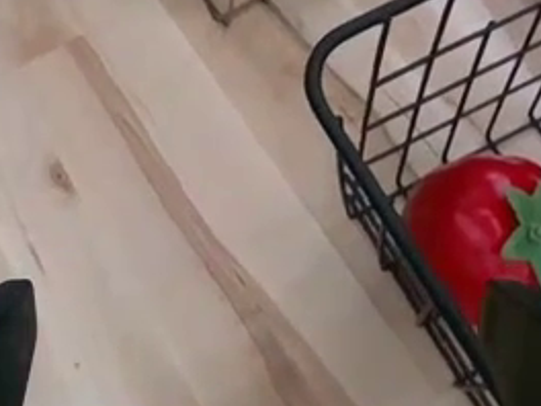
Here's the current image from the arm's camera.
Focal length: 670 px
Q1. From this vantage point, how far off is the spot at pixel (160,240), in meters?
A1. Maybe 0.307 m.

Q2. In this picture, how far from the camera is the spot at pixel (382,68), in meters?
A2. I'd estimate 0.345 m.

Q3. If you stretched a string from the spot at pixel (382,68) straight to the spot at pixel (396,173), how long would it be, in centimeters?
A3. It's about 6.0 cm.

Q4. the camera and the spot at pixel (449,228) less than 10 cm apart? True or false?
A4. False.

